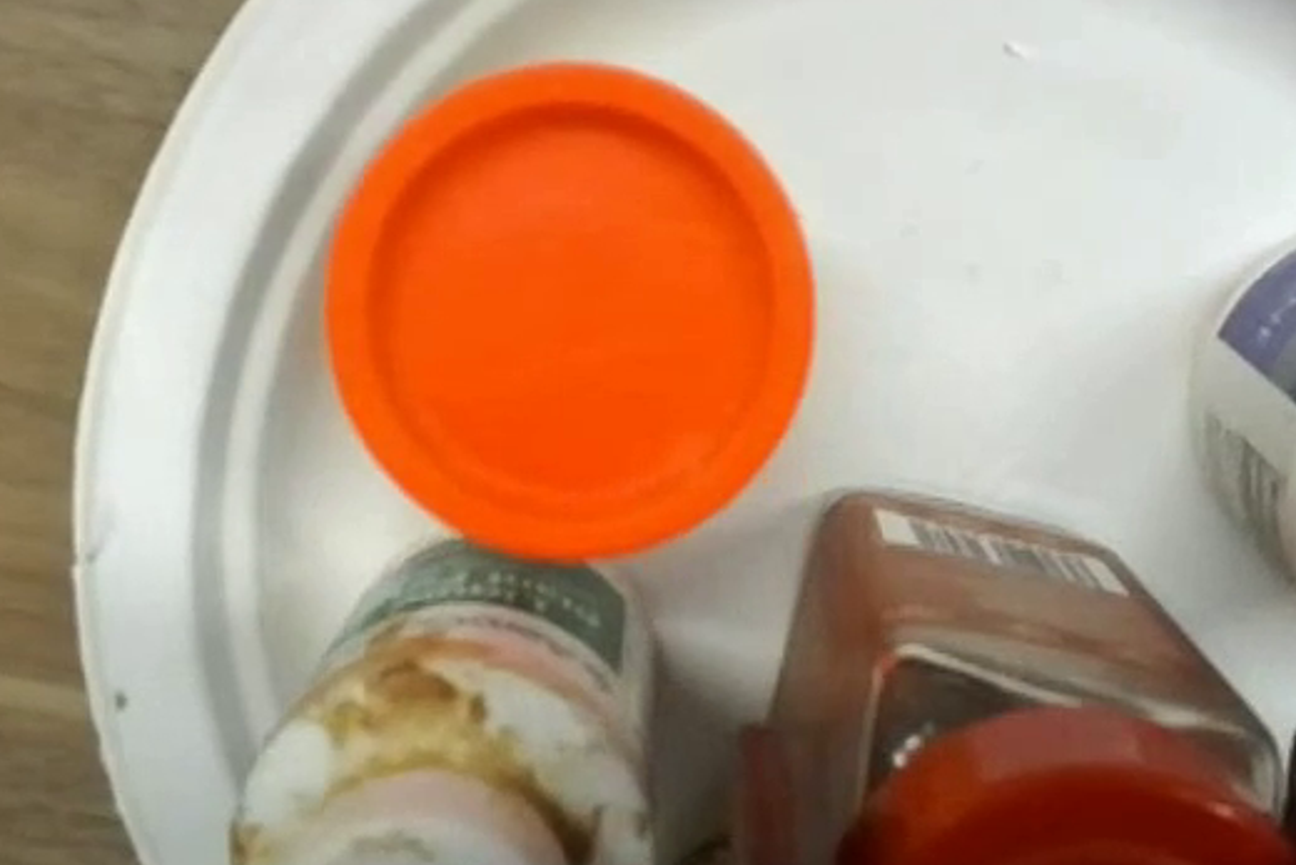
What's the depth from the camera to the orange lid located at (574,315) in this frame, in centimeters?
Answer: About 19 centimeters.
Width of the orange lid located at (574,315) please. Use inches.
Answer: About 2 inches.
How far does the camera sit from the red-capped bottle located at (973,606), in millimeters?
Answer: About 191 millimeters.
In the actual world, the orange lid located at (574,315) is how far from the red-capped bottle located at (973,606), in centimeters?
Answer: About 5 centimeters.
